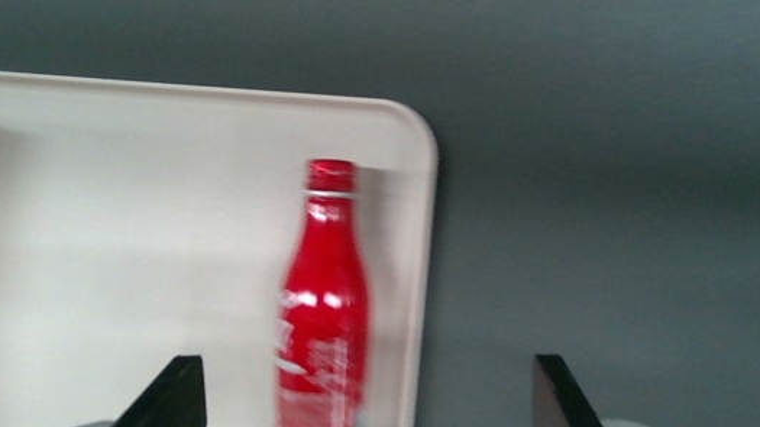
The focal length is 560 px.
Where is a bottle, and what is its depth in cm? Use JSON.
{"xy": [322, 333], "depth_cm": 30.9}
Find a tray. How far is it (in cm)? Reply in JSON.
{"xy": [102, 233], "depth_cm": 36.4}
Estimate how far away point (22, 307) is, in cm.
36.5
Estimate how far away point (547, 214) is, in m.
0.340
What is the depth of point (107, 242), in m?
0.363
